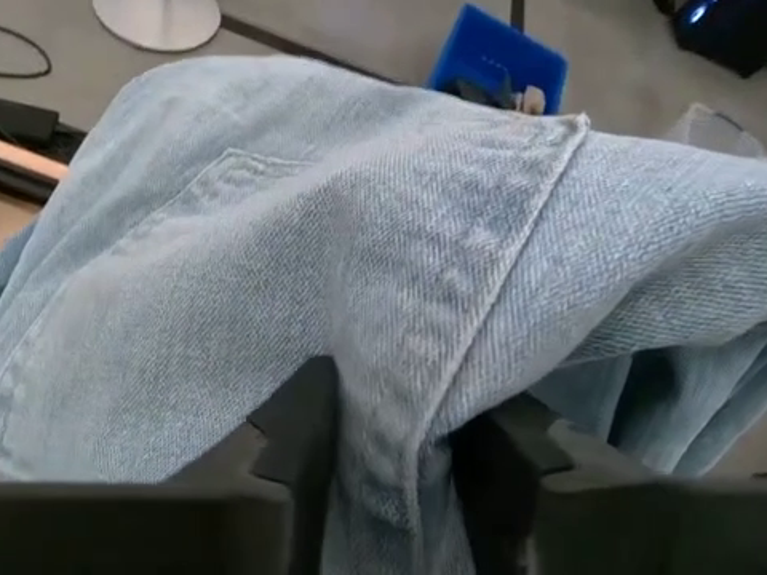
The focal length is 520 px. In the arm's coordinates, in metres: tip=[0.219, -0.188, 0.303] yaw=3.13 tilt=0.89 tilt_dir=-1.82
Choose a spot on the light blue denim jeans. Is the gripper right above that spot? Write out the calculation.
Light blue denim jeans: pixel (339, 240)
Where the gripper would land: (378, 377)
Offset right in the picture ≈ -0.013 m
Offset up in the picture ≈ 0.023 m
Picture right, in the arm's axes = (cos(yaw), sin(yaw)) = (cos(3.13), sin(3.13)) = (-1.000, 0.012)
Picture up, in the arm's axes = (-sin(yaw), cos(yaw)) = (-0.012, -1.000)
Move = offset right · picture right + offset up · picture up = -0.013 · (-1.000, 0.012) + 0.023 · (-0.012, -1.000) = (0.013, -0.023) m
Target = tip + move = (0.219, -0.188) + (0.013, -0.023) = (0.232, -0.211) m
Length of the move = √(0.013² + (-0.023)²) = 0.026 m
Lined up (within 0.02 m)? 0.026 ≥ 0.02, so no
